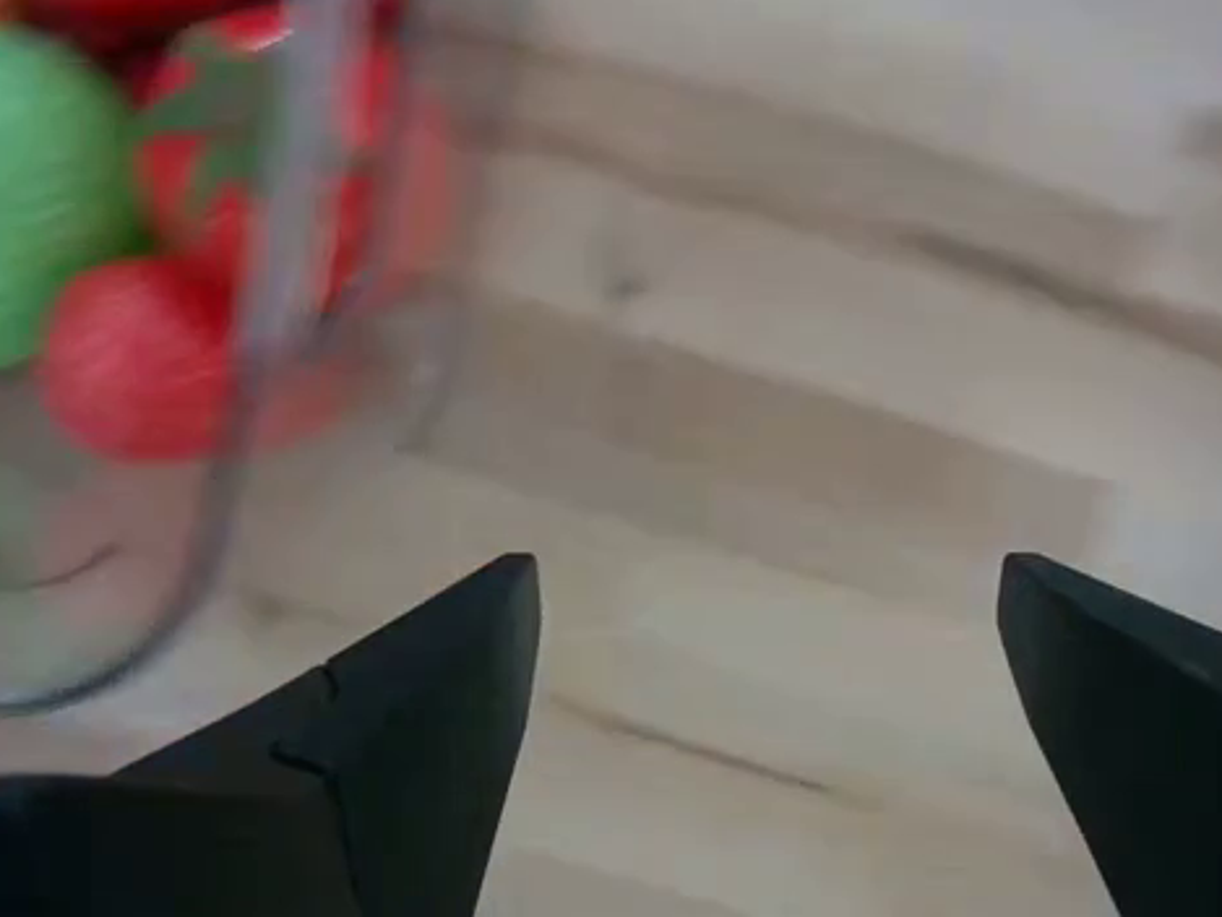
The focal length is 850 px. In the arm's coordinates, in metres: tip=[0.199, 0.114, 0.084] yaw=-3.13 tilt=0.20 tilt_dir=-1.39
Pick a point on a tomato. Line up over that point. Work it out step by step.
Tomato: at (134, 368)
Where the gripper would land: (771, 458)
Gap right in the picture: about -0.121 m
Gap up in the picture: about 0.024 m
Picture right, in the arm's axes = (cos(yaw), sin(yaw)) = (cos(-3.13), sin(-3.13)) = (-1.000, -0.012)
Picture up, in the arm's axes = (-sin(yaw), cos(yaw)) = (0.012, -1.000)
Move = gap right * picture right + gap up * picture up = -0.121 * (-1.000, -0.012) + 0.024 * (0.012, -1.000) = (0.121, -0.023) m
Target = tip + move = (0.199, 0.114) + (0.121, -0.023) = (0.320, 0.091) m
Distance to move = sqrt(0.121^2 + (-0.023)^2) = 0.123 m
Lined up to begin with (within 0.02 m)? 0.123 >= 0.02, so no
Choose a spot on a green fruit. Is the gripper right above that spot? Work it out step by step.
Green fruit: at (6, 121)
Where the gripper would land: (771, 458)
Gap right in the picture: about -0.142 m
Gap up in the picture: about 0.070 m
Picture right, in the arm's axes = (cos(yaw), sin(yaw)) = (cos(-3.13), sin(-3.13)) = (-1.000, -0.012)
Picture up, in the arm's axes = (-sin(yaw), cos(yaw)) = (0.012, -1.000)
Move = gap right * picture right + gap up * picture up = -0.142 * (-1.000, -0.012) + 0.070 * (0.012, -1.000) = (0.143, -0.068) m
Target = tip + move = (0.199, 0.114) + (0.143, -0.068) = (0.342, 0.046) m
Distance to move = sqrt(0.143^2 + (-0.068)^2) = 0.158 m
Lined up (within 0.02 m)? 0.158 >= 0.02, so no
